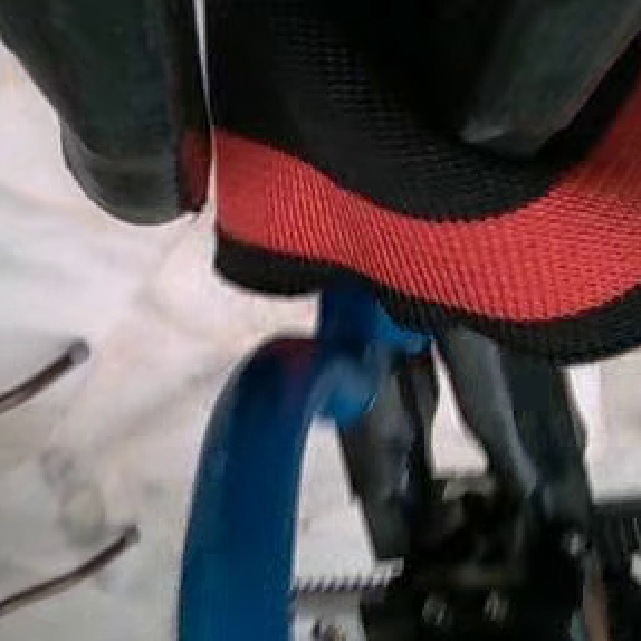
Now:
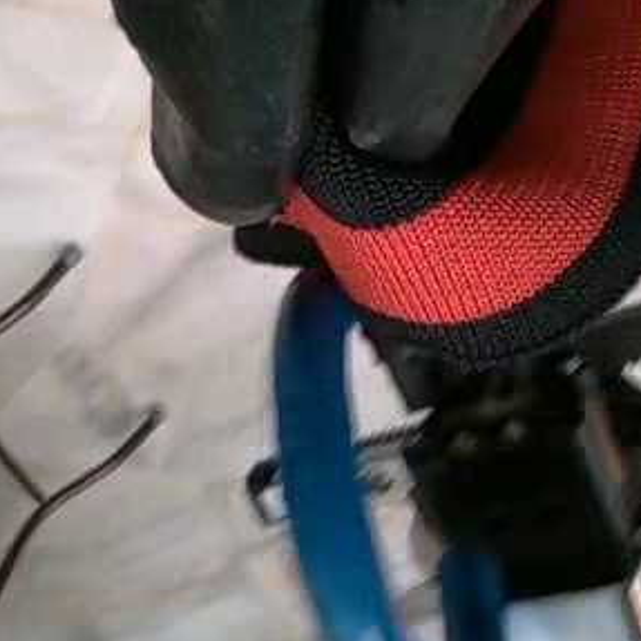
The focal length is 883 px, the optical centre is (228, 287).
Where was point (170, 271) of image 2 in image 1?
[175, 390]
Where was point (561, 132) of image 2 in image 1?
moved
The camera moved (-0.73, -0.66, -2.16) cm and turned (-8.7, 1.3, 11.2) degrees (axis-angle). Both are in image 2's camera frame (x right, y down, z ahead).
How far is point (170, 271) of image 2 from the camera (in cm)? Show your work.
In image 1: (175, 390)
Lens distortion: small
Corrected for the turn = (175, 390) rotated by (8.7, -1.3, -11.2) degrees = (163, 267)
Parallax in x = 163 - 170 = -7 px, too small to triangulate
Depth ≈ 118.8 cm
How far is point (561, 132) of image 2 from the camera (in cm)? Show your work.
In image 1: it moved, so can't triangulate
Depth ≈ 7.9 cm
